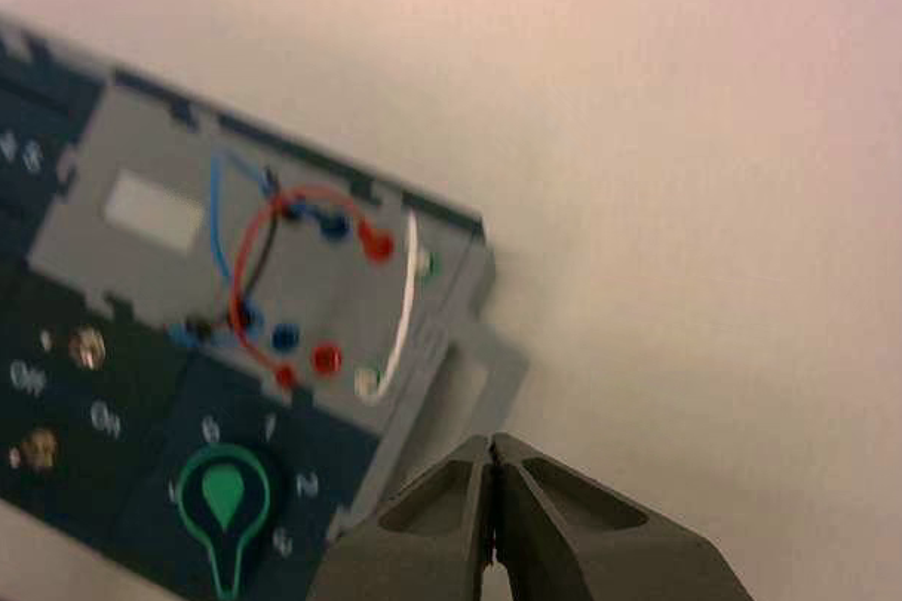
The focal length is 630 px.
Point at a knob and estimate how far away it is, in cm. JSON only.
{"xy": [221, 487], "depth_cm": 26.9}
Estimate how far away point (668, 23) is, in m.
0.365
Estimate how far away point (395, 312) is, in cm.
28.7
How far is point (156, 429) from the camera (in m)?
0.295
